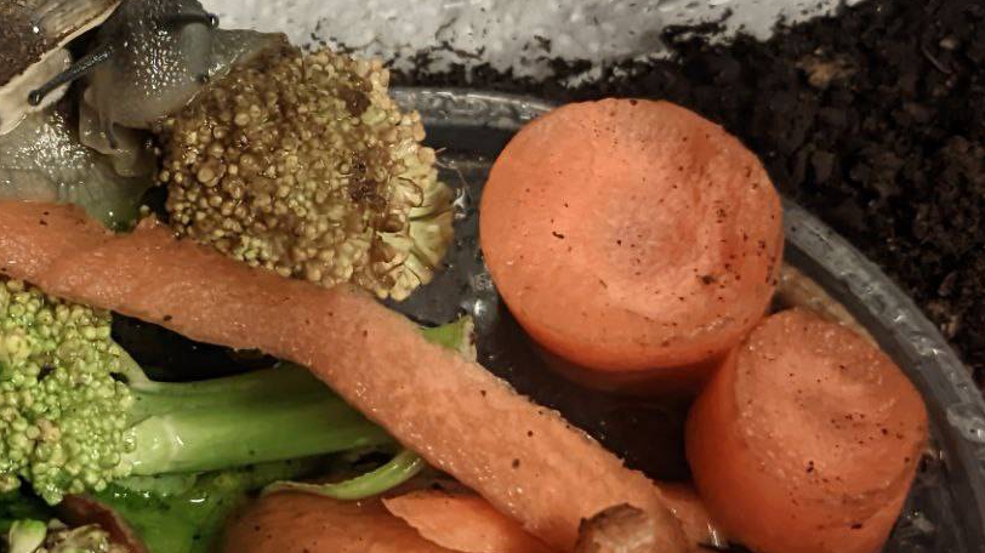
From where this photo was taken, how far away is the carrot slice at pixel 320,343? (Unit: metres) 0.161m
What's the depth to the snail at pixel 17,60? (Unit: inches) 6.4in
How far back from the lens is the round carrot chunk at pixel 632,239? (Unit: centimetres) 17.4cm
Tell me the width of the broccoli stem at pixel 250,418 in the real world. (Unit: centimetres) 0.9cm
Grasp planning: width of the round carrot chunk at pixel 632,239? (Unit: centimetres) 3.0cm
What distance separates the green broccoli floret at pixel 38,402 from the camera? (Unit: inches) 6.3in
